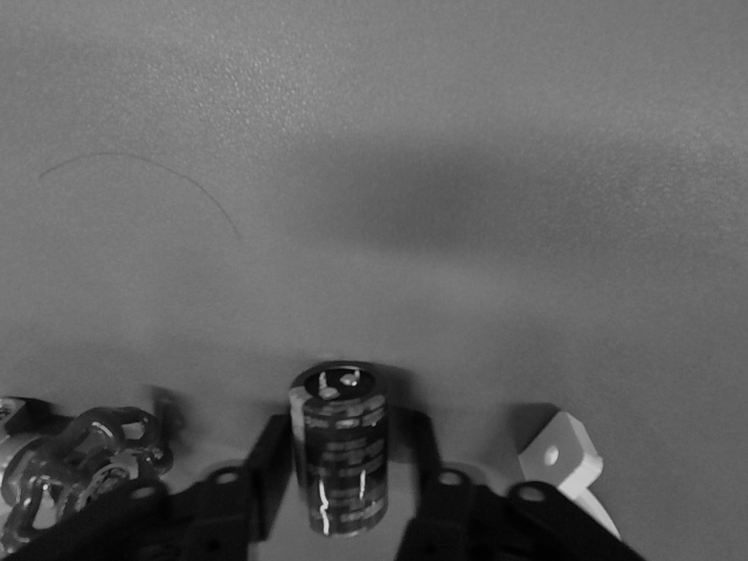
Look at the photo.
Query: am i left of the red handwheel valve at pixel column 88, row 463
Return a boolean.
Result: False
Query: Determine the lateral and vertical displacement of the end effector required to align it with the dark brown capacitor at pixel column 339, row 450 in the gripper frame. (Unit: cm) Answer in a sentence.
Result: Translate 0.0 centimetres to the left and 1.9 centimetres up.
